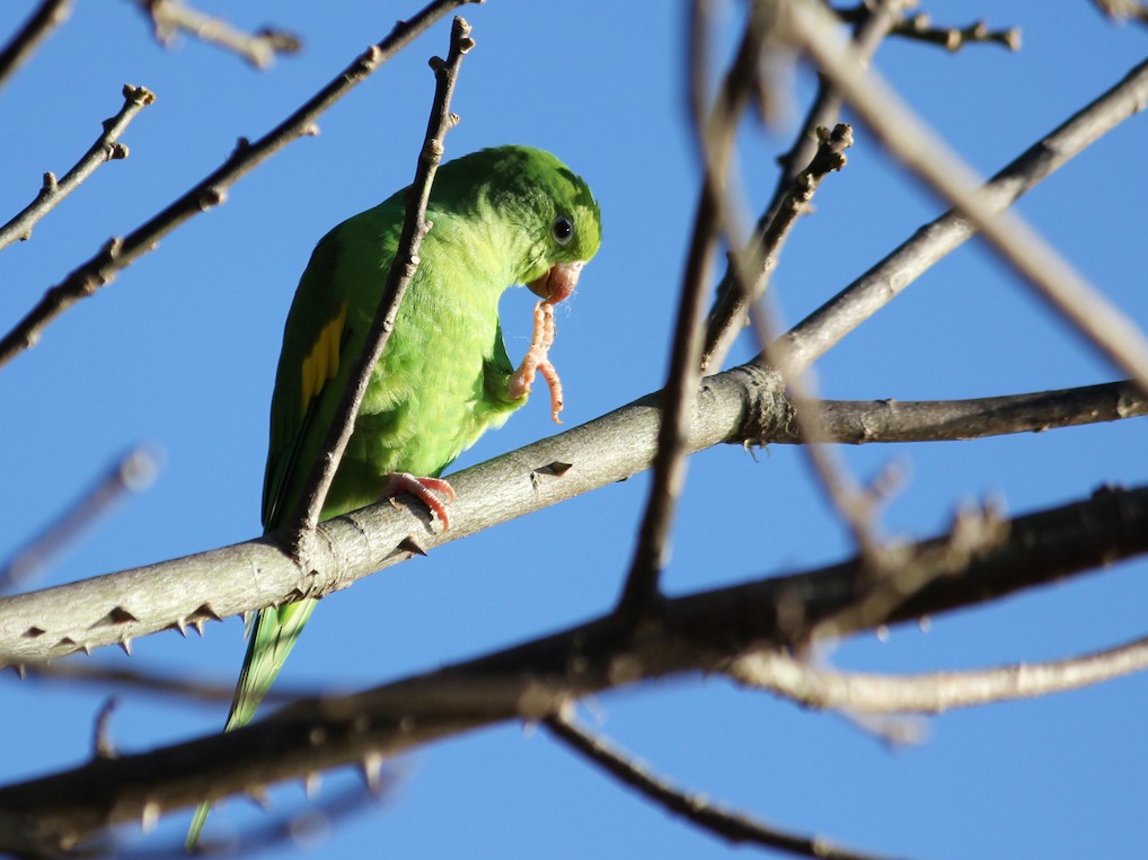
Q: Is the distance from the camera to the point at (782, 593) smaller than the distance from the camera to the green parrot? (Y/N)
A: Y
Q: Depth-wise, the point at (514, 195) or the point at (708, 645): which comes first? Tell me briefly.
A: The point at (708, 645) is closest.
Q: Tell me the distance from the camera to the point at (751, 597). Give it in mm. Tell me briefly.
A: It's about 277mm away.
